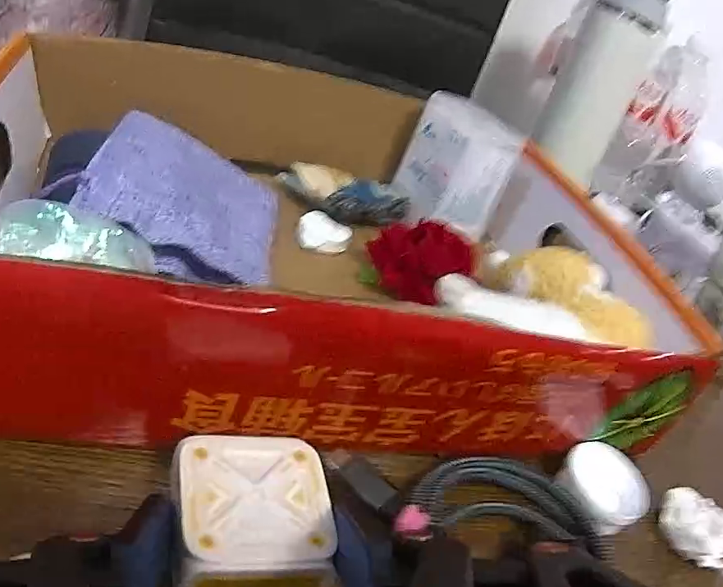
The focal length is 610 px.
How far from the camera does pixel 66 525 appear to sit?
0.15m

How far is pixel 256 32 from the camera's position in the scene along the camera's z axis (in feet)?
1.38

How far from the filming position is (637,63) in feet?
1.43

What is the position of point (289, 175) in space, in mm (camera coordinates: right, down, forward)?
(-41, -70, 355)

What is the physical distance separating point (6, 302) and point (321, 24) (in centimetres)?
36.4

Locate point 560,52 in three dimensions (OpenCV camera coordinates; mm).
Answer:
(207, -244, 564)

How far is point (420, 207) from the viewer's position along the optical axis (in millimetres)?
369

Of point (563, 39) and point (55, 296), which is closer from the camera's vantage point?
point (55, 296)

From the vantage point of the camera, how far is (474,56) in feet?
1.48

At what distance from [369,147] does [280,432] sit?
245mm

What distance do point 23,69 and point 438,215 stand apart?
24.4 cm

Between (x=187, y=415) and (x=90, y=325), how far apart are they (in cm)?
4.5

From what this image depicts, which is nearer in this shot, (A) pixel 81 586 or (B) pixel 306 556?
(A) pixel 81 586

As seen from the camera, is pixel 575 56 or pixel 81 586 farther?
pixel 575 56

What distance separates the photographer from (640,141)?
58.4 centimetres

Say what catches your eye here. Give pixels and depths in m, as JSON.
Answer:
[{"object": "charger", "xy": [252, 519], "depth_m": 0.132}]

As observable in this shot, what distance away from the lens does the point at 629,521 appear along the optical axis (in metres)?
0.23

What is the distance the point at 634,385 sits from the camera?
228 mm
